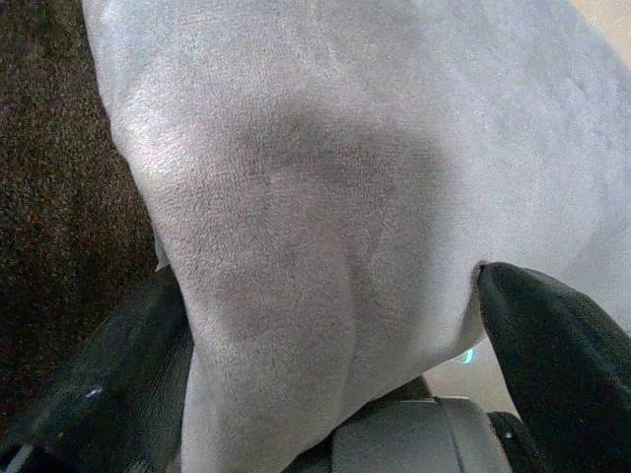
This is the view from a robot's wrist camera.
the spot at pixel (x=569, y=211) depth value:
0.123 m.
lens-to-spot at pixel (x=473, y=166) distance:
0.095 m.
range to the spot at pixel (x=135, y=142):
0.073 m.
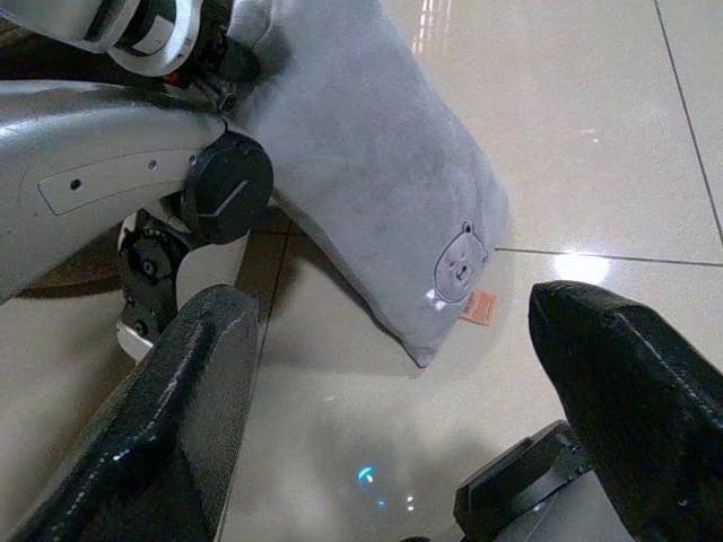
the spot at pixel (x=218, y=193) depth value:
0.316 m.
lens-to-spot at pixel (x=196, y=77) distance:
0.293 m.
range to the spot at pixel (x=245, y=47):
0.308 m.
